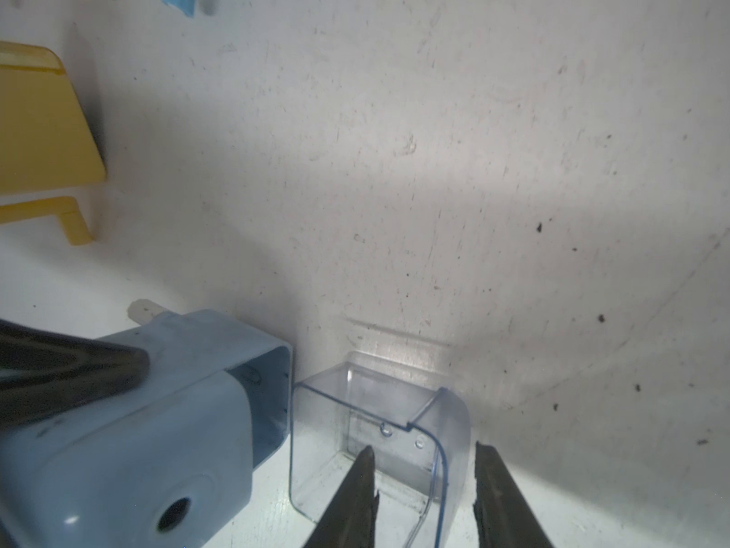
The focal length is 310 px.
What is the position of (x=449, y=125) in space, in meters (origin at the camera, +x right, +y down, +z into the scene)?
(0.028, -0.045, 0.099)

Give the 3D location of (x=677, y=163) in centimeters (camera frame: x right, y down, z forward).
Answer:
(8.2, -2.7, 7.2)

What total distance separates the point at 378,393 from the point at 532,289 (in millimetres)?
66

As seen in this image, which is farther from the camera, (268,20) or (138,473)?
(268,20)

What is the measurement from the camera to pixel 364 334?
0.125 meters

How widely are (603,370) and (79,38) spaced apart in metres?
0.290

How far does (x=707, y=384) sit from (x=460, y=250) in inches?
3.03

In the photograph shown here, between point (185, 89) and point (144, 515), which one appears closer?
point (144, 515)

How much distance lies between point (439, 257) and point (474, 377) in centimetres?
4.2

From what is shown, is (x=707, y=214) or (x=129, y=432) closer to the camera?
(x=707, y=214)

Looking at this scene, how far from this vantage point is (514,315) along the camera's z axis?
0.096 m

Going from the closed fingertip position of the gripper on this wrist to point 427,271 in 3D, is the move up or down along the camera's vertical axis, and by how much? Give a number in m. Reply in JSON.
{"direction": "up", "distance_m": 0.054}

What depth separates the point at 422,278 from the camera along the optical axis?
0.360ft

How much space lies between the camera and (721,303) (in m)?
0.071

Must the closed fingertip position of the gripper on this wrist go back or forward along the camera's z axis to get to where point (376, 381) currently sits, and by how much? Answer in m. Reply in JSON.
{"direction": "forward", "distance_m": 0.030}

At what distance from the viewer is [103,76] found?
7.31 inches

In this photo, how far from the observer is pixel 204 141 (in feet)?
0.507

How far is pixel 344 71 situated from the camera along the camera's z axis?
0.378 feet

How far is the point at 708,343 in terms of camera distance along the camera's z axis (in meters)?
0.073

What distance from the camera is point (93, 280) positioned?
0.220 meters

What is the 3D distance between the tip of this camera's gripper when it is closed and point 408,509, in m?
0.051

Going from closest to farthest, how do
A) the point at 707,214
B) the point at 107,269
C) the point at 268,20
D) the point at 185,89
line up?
the point at 707,214
the point at 268,20
the point at 185,89
the point at 107,269

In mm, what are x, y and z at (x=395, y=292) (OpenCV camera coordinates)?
(12, 7, 116)

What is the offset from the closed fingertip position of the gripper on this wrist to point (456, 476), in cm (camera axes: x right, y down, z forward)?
(1.9, 1.7, 1.8)

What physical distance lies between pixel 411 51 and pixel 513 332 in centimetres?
9.4

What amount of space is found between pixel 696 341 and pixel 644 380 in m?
0.016

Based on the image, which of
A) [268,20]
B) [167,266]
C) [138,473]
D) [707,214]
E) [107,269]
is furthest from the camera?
[107,269]
